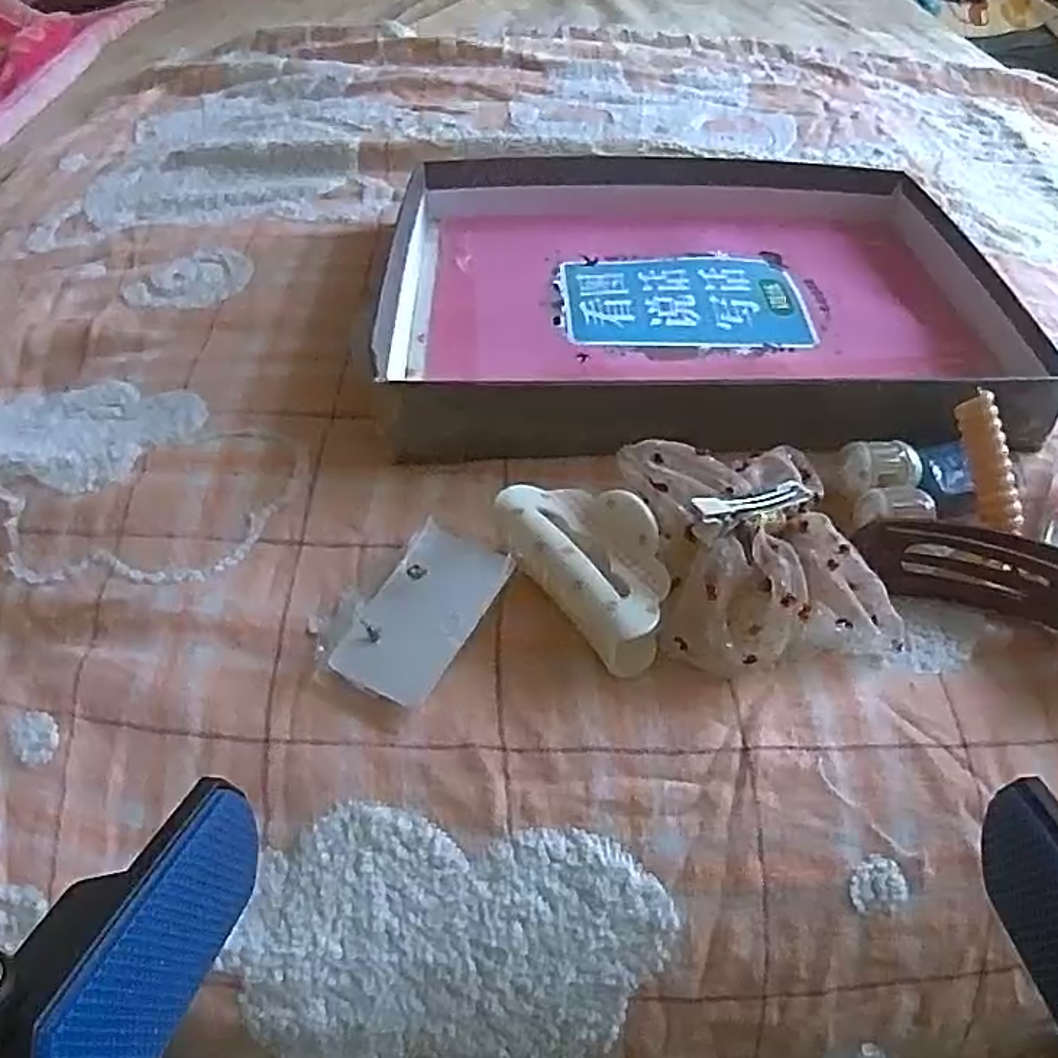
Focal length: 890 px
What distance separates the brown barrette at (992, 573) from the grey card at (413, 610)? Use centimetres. That's roughly 21.4 cm.
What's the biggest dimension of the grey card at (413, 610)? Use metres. My estimate is 0.064 m.
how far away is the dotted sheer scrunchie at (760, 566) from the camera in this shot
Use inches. Somewhere near 11.4 in.
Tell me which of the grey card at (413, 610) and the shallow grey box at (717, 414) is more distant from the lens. The shallow grey box is more distant.
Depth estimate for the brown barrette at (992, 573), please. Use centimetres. That's 32.0 cm.
